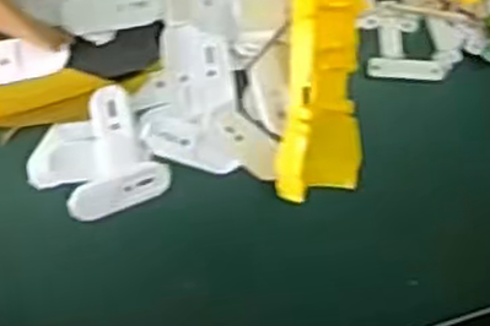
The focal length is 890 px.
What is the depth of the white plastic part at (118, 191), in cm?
43.6
